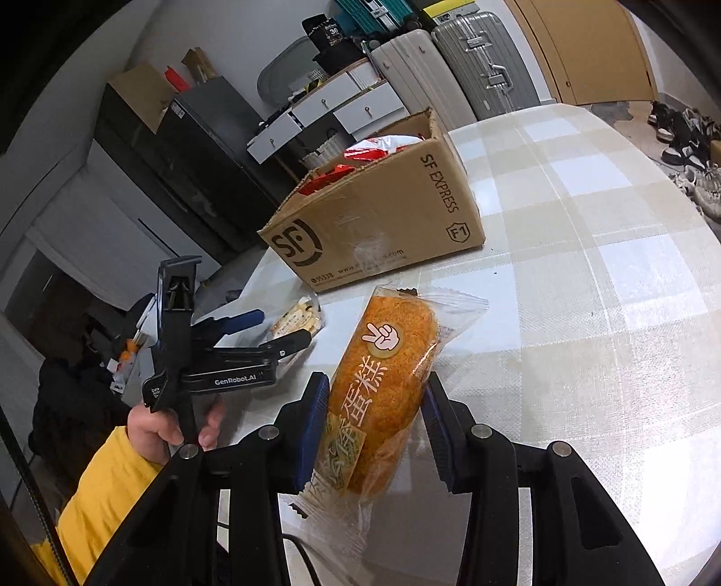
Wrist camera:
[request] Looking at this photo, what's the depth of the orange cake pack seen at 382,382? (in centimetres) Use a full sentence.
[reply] In this image, the depth of the orange cake pack seen at 382,382 is roughly 10.7 centimetres.
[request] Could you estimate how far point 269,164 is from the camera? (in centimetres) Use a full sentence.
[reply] Seen from the camera, point 269,164 lies at a depth of 178.1 centimetres.
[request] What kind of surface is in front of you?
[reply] It is a table covered with a pale checked cloth in white and beige.
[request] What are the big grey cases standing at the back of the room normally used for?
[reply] Carrying clothes and belongings when travelling
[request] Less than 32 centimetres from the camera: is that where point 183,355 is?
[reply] Yes.
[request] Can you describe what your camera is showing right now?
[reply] A black gripper holds a wrapped orange-brown snack over a checked tablecloth, with a cardboard box behind it, a hand in a yellow sleeve holding another gripper on the left, and suitcases in the background.
